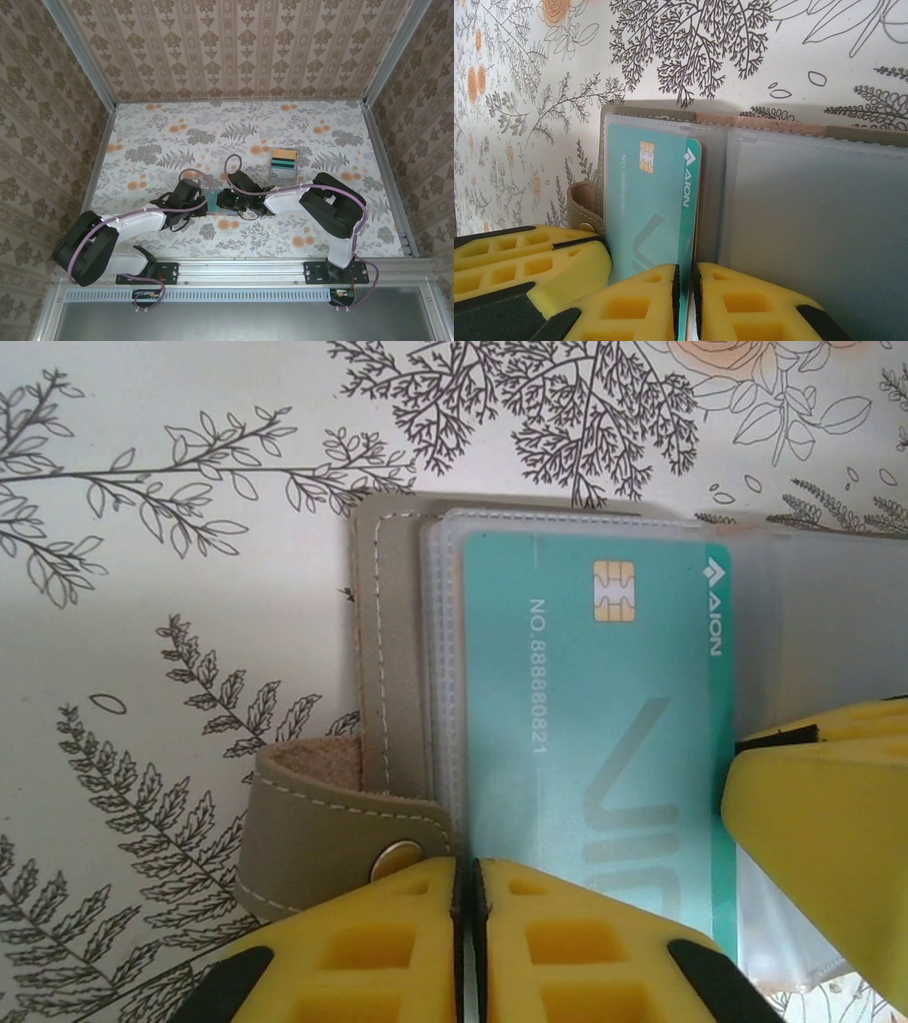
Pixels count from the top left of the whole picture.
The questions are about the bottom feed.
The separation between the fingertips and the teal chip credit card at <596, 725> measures 0.04 metres.
